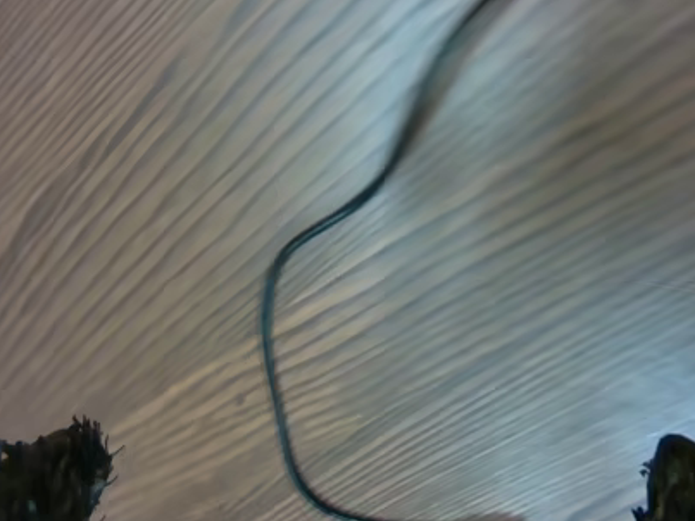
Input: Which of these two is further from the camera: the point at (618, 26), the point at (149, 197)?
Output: Looks like the point at (149, 197).
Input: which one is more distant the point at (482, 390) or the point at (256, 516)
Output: The point at (256, 516) is the farther one.
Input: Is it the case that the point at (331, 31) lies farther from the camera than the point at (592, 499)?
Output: no
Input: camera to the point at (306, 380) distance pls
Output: About 285 mm from the camera.
